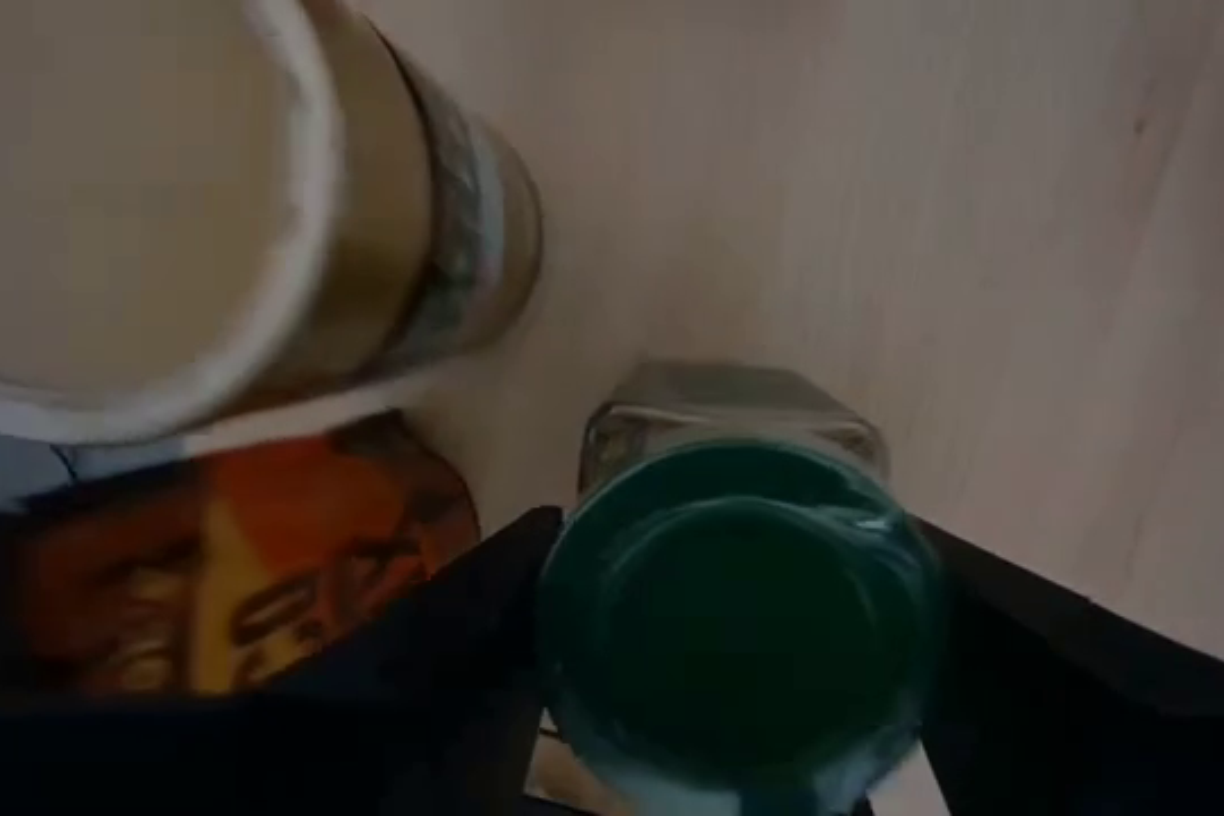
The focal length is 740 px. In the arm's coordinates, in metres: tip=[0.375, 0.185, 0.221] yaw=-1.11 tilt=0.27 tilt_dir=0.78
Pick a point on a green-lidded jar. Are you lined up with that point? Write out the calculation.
Green-lidded jar: at (740, 615)
Where the gripper would land: (721, 542)
Gap right in the picture ≈ 0.001 m
Gap up in the picture ≈ 0.000 m
Picture right, in the arm's axes = (cos(yaw), sin(yaw)) = (cos(-1.11), sin(-1.11)) = (0.445, -0.896)
Picture up, in the arm's axes = (-sin(yaw), cos(yaw)) = (0.896, 0.445)
Move = gap right × picture right + gap up × picture up = 0.001 × (0.445, -0.896) + 0.000 × (0.896, 0.445) = (0.000, -0.001) m
Target = tip + move = (0.375, 0.185) + (0.000, -0.001) = (0.375, 0.184) m
Length of the move = √(0.000² + (-0.001)²) = 0.001 m
Lined up (within 0.02 m)? 0.001 < 0.02, so yes
